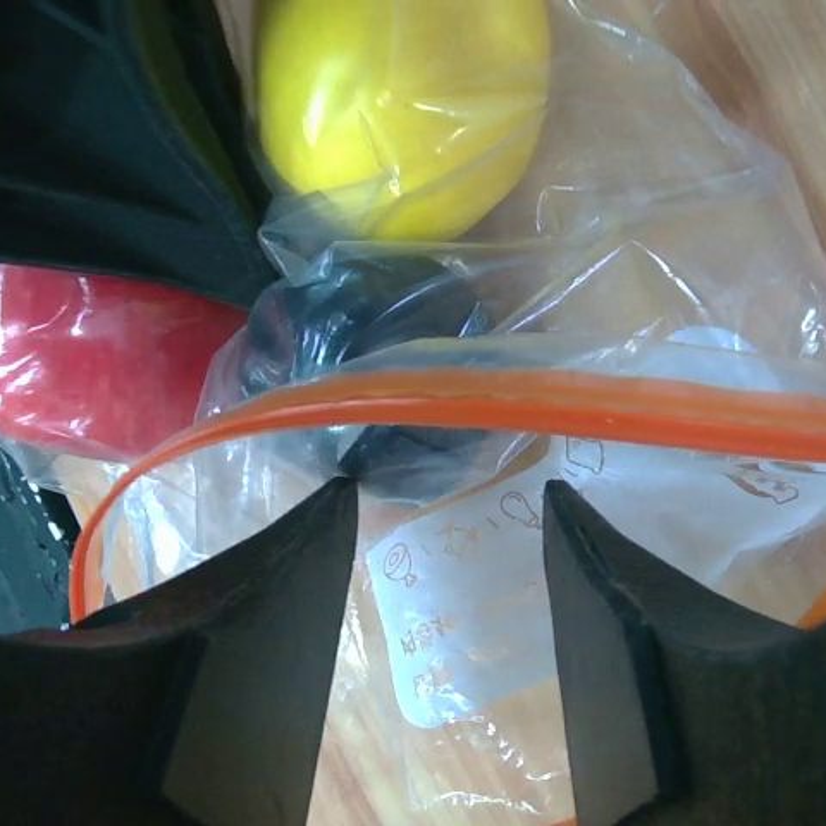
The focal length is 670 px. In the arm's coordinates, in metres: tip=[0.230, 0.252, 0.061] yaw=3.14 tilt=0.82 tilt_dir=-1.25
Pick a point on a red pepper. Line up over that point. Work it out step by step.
Red pepper: at (66, 362)
Going straight down, the gripper lands at: (483, 475)
Error right in the image ≈ -0.097 m
Error up in the image ≈ 0.030 m
Image right, in the arm's axes = (cos(yaw), sin(yaw)) = (cos(3.14), sin(3.14)) = (-1.000, 0.002)
Image up, in the arm's axes = (-sin(yaw), cos(yaw)) = (-0.002, -1.000)
Move = error right × image right + error up × image up = -0.097 × (-1.000, 0.002) + 0.030 × (-0.002, -1.000) = (0.097, -0.030) m
Goal = tip + move = (0.230, 0.252) + (0.097, -0.030) = (0.327, 0.222) m
Distance to move = √(0.097² + (-0.030)²) = 0.102 m
Lined up already (within 0.02 m)? 0.102 ≥ 0.02, so no
